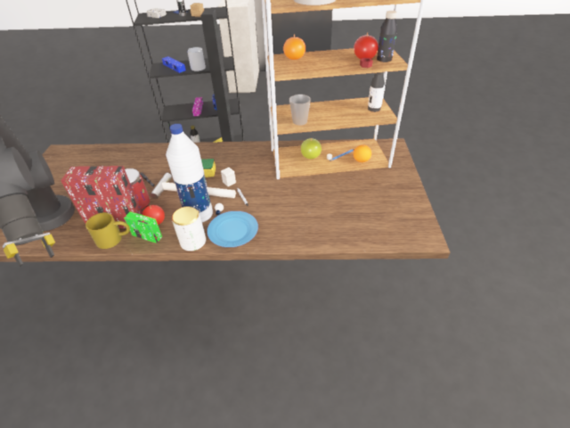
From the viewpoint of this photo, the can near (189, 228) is 0.994 metres away.
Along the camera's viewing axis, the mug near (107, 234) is 1.044 metres out.
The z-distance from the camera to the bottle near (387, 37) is 1.053 metres.
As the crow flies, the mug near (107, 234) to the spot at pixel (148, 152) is 0.498 metres.
